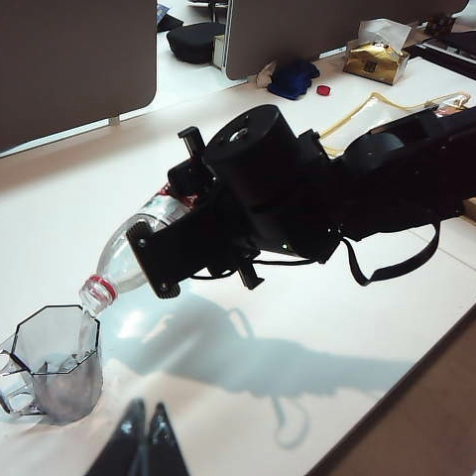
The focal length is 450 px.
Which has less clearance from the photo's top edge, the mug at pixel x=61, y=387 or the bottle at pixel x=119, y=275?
The bottle
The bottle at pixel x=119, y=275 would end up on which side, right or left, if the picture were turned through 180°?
Right
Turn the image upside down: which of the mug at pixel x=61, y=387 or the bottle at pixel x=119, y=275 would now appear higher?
The mug
